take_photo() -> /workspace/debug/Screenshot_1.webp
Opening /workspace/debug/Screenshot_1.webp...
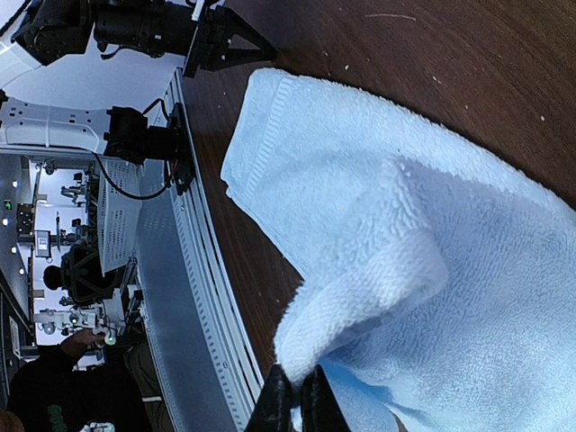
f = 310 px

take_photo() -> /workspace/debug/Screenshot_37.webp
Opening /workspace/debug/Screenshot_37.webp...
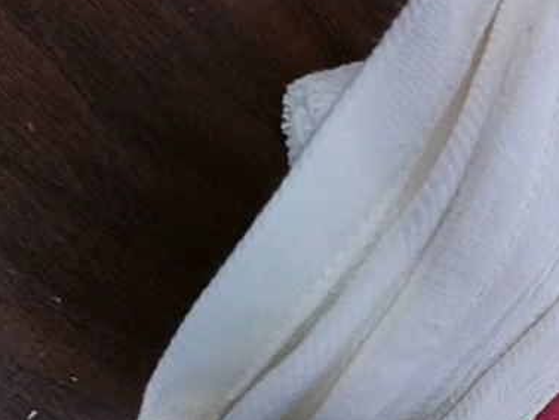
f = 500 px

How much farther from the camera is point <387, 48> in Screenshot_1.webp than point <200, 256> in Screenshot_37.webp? 0.118 meters
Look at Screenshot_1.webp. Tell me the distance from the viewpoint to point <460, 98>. 0.175 meters
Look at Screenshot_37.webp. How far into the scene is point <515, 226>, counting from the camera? 0.084 meters
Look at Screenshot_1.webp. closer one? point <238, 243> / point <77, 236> point <238, 243>
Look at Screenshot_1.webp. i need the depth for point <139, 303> 0.790 meters
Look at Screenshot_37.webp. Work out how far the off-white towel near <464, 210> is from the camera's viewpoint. 0.081 meters
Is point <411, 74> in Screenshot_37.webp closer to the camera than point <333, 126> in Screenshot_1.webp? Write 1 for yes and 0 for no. 1
